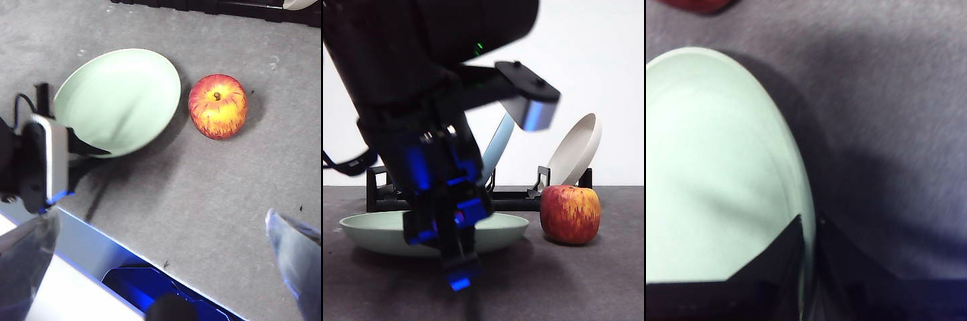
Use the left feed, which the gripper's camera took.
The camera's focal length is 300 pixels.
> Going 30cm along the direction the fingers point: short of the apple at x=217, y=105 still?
Nope
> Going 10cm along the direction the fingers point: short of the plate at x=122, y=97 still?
Yep
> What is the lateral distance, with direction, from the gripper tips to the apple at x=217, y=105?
6cm right
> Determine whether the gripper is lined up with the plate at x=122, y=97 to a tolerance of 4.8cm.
Nope
